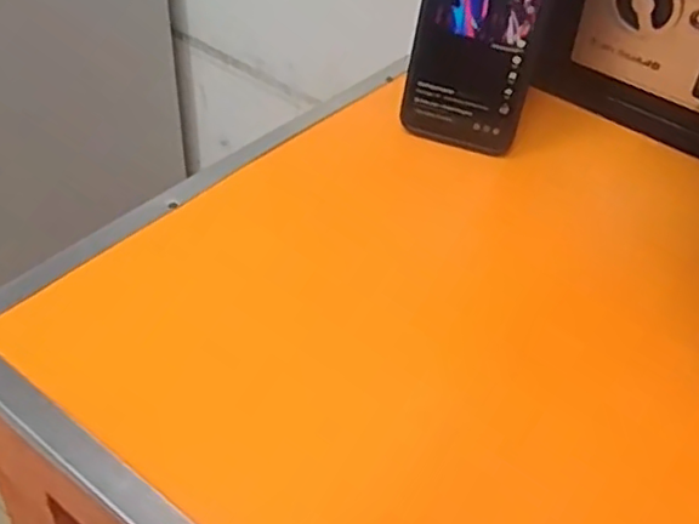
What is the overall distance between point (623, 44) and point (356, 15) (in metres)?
0.551

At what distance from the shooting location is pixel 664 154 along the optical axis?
21.59 inches

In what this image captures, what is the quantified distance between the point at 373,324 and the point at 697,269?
23.9 centimetres

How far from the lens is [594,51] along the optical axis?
538 millimetres

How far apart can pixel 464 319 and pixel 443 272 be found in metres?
0.041

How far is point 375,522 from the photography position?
0.529m

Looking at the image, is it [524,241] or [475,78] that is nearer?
[475,78]

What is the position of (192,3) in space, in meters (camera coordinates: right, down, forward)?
(-0.261, -0.438, 1.258)

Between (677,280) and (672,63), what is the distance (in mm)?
154

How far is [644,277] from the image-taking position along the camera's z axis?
538 mm

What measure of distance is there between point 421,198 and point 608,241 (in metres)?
0.148

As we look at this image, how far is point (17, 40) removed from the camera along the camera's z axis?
1.214m

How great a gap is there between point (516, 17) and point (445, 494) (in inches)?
13.03

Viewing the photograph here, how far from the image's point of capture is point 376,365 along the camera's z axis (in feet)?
1.833

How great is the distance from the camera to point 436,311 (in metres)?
0.592

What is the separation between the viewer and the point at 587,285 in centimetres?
55.7

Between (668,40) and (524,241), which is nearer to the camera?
(668,40)

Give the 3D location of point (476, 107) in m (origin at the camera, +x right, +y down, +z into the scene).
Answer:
(0.089, -0.108, 0.510)

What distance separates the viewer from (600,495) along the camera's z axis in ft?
1.618

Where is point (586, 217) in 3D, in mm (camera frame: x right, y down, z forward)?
(183, -34, 560)
